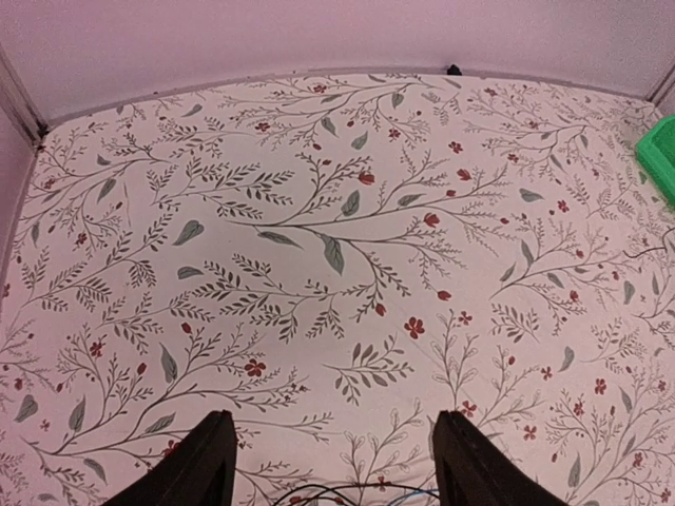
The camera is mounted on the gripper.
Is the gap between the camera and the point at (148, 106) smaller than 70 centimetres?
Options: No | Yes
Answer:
Yes
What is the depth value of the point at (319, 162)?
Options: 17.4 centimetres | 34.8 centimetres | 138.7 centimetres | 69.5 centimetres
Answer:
34.8 centimetres
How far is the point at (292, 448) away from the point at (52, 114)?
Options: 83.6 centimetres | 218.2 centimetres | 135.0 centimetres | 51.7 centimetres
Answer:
51.7 centimetres
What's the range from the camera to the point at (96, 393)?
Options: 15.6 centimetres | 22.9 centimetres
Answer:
22.9 centimetres
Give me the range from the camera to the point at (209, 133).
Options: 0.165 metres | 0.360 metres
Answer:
0.360 metres
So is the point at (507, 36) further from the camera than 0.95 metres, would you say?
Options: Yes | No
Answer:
No
